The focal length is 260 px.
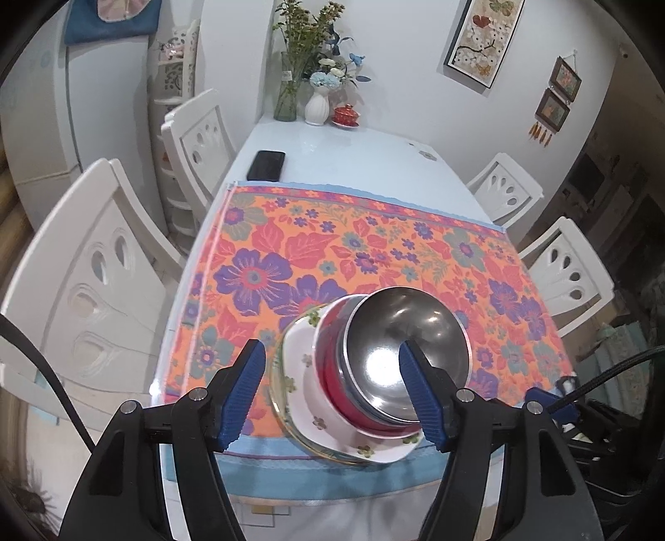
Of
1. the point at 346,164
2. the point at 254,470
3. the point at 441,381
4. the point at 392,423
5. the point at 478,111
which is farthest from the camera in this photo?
the point at 478,111

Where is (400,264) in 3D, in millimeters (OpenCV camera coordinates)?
(126, -23, 439)

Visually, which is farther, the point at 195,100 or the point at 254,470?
the point at 195,100

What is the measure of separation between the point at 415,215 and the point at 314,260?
30.2cm

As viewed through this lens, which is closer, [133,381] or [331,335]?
[331,335]

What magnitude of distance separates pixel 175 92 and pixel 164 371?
1.077 meters

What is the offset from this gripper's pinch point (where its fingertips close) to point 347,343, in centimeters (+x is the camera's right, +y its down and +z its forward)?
(1.3, 1.4, 5.8)

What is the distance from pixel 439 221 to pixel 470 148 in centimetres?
84.0

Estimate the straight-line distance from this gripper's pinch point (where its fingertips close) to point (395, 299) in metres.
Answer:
0.114

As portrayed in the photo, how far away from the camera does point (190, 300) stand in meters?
0.310

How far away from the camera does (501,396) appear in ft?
1.008

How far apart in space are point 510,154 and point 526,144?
5.47 inches

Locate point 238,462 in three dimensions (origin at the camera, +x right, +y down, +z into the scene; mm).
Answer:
(-96, 194, 205)

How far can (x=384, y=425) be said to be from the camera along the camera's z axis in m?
0.175

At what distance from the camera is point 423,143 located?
3.428 ft

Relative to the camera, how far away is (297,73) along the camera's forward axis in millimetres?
716

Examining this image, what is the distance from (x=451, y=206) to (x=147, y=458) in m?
0.788

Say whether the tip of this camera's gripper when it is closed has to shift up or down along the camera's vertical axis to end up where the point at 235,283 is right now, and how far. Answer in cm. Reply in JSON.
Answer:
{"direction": "up", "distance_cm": 2.7}

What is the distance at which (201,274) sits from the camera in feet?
1.114

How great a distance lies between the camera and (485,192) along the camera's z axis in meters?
0.973

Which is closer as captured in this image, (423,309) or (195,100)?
(423,309)

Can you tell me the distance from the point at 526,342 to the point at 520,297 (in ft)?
0.405

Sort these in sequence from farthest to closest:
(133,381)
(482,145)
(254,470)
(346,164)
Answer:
(482,145)
(346,164)
(133,381)
(254,470)

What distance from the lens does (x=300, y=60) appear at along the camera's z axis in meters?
0.678

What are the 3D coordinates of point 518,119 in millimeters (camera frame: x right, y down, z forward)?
(998, -836, 872)

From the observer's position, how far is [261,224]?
0.433 m

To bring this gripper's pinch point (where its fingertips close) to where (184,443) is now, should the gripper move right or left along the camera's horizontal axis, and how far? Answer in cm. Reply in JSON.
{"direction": "left", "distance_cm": 4.0}
